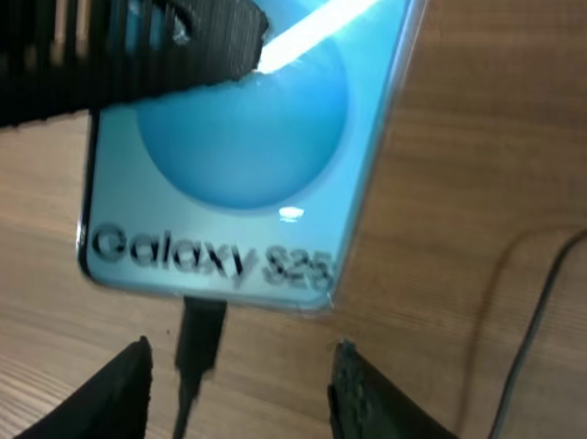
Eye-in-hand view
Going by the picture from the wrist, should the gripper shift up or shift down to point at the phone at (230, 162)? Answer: Up
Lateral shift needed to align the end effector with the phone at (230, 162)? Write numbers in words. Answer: Three millimetres left
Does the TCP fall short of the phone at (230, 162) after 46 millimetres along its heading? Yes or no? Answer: No
